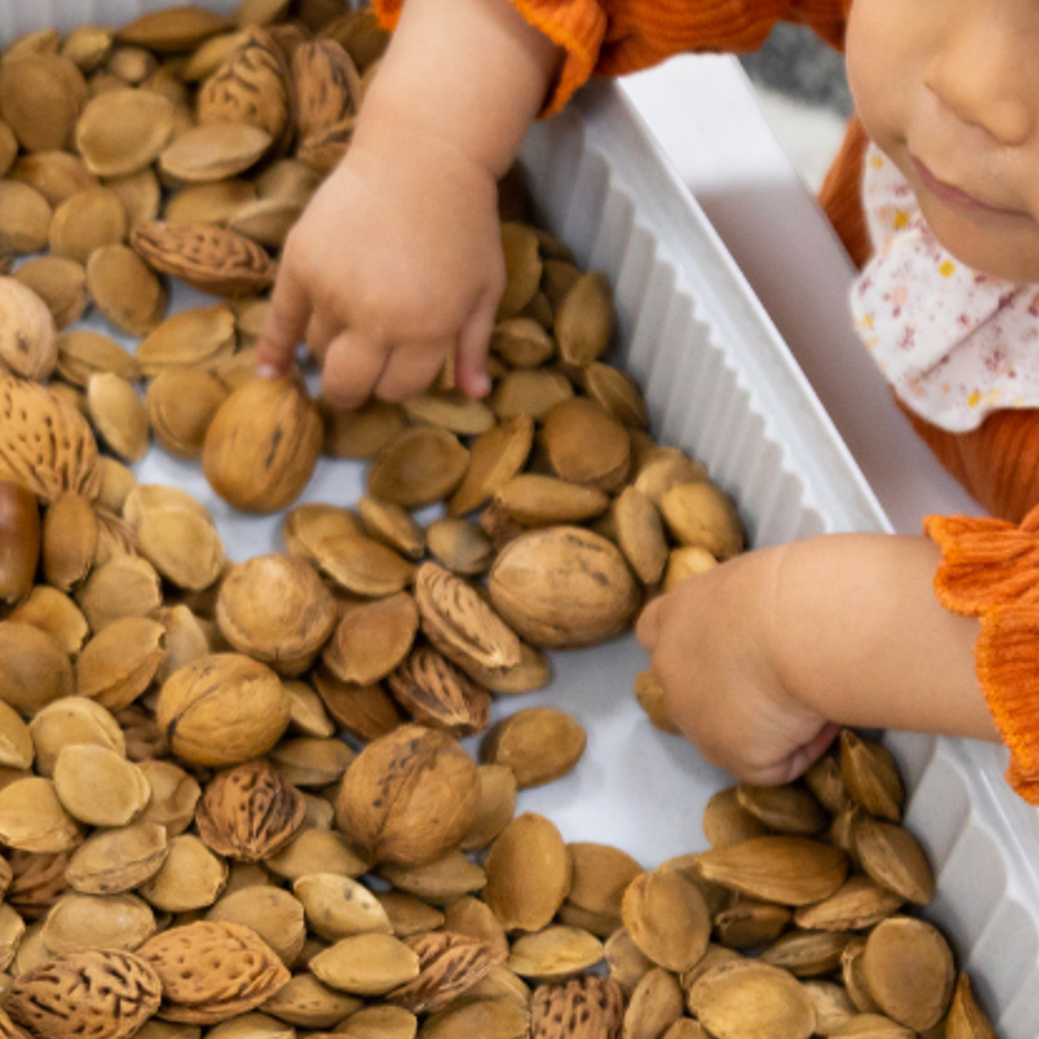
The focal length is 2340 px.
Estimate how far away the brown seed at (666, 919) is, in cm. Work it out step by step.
Endpoints: (666, 865), (666, 969)
True span ≈ 2.9 cm
Span in pixels = 969 - 865 = 104 px
Depth = focal length * true span / span in pixels = 2340 * 2.9 / 104 = 65.2 cm
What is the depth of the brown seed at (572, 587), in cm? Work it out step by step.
Endpoints: (485, 586), (639, 586)
True span ≈ 4.6 cm
Span in pixels = 639 - 485 = 154 px
Depth = focal length * true span / span in pixels = 2340 * 4.6 / 154 = 69.9 cm
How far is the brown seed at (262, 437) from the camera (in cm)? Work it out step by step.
Endpoints: (262, 377), (262, 515)
True span ≈ 4.4 cm
Span in pixels = 515 - 377 = 138 px
Depth = focal length * true span / span in pixels = 2340 * 4.4 / 138 = 74.6 cm
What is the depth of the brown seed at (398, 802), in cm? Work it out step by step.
Endpoints: (338, 793), (479, 793)
True span ≈ 4.0 cm
Span in pixels = 479 - 338 = 141 px
Depth = focal length * true span / span in pixels = 2340 * 4.0 / 141 = 66.4 cm
